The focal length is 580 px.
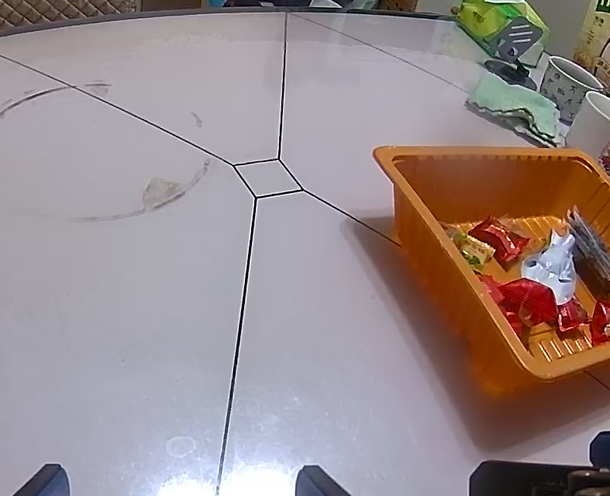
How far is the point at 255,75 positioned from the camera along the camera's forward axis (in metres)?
0.629

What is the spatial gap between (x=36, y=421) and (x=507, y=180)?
43.2 cm

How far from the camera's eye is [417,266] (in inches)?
17.39

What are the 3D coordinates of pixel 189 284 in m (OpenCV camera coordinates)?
(-0.078, 0.024, 0.386)

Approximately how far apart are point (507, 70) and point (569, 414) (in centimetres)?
61.1

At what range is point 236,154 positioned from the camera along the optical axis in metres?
0.508

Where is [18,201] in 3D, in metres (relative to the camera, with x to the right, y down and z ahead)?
(-0.218, -0.042, 0.409)

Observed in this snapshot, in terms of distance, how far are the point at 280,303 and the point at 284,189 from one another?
0.127 m

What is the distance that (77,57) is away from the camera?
1.942 ft

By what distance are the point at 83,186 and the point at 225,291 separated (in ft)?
0.499

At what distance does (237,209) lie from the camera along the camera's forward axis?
45.2 cm

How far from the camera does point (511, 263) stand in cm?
48.5

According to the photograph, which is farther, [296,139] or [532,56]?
[532,56]

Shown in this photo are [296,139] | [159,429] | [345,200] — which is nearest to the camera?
[159,429]

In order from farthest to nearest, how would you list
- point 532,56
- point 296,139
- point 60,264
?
1. point 532,56
2. point 296,139
3. point 60,264

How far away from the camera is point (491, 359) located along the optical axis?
361mm

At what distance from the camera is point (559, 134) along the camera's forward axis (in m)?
0.710

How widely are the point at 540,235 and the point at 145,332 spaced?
1.263 feet

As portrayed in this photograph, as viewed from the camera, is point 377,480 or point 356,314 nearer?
point 377,480

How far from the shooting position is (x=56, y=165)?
0.448 m

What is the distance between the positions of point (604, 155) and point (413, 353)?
1.391 ft

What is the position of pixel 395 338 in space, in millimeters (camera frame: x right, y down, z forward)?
(64, 61, 397)

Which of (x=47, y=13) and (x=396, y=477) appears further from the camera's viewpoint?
(x=47, y=13)
